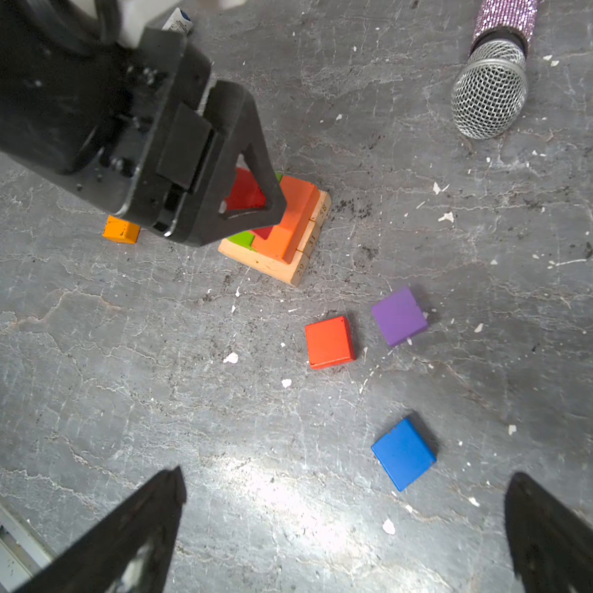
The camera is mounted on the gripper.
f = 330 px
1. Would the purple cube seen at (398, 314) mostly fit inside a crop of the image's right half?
yes
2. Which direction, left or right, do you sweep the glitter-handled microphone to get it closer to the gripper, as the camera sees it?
left
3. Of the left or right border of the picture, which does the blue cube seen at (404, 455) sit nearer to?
right
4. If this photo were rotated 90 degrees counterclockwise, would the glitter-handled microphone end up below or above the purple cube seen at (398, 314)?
above
